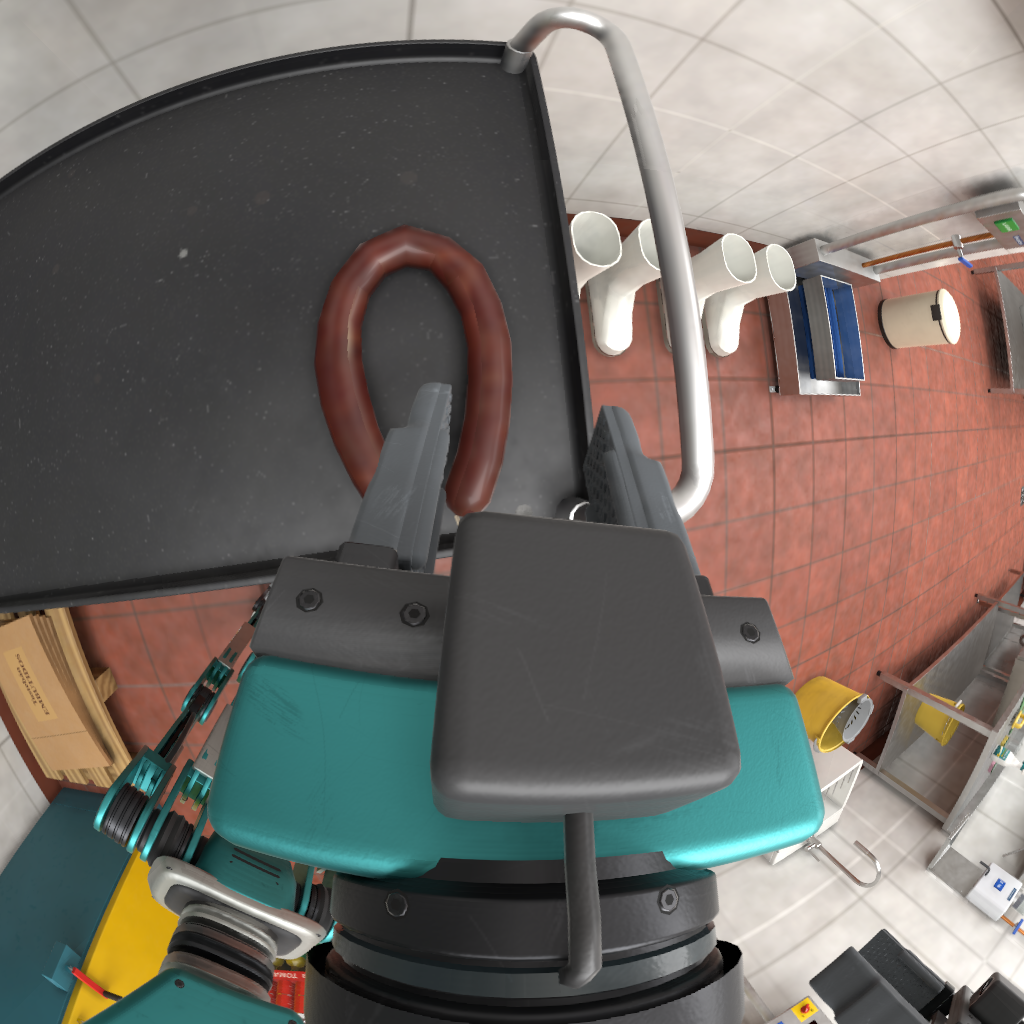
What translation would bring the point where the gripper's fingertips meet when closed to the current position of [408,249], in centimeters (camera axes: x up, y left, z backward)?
(14.4, 7.2, -10.2)

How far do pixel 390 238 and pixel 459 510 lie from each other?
189 millimetres

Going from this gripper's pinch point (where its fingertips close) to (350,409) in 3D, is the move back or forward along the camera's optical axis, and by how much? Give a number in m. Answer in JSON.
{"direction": "forward", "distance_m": 0.105}

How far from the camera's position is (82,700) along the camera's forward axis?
2.830ft

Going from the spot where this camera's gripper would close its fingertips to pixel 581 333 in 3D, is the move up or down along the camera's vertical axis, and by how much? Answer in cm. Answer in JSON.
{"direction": "up", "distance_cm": 9.7}

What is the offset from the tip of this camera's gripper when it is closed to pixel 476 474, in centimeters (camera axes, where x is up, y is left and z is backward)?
(-0.6, 2.6, -12.7)

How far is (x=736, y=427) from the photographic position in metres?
1.342

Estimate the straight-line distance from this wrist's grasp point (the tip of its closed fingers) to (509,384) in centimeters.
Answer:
14.0

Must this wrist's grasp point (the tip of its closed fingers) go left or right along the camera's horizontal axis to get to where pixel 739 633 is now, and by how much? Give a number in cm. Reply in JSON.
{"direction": "right", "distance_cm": 3.9}

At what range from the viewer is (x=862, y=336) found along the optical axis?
1449 millimetres

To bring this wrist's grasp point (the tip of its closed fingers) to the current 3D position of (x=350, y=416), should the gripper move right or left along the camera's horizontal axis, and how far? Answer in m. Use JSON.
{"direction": "left", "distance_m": 0.103}

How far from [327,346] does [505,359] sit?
0.115 meters

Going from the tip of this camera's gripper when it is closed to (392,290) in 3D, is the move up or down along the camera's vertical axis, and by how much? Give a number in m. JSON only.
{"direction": "up", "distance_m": 0.128}

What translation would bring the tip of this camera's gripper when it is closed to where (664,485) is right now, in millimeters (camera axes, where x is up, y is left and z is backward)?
(-23, -39, 37)

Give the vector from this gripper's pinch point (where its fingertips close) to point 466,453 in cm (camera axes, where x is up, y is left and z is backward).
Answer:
(0.7, 3.2, -12.8)

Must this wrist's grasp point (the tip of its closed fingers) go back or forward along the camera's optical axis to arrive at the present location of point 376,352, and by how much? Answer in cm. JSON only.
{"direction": "forward", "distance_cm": 13.6}

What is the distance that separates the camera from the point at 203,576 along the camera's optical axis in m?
0.282

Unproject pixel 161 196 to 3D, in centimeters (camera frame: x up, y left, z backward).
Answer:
(26.0, 28.9, -22.2)

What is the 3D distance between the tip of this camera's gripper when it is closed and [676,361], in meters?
0.158

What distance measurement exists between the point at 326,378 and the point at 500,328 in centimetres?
11.6
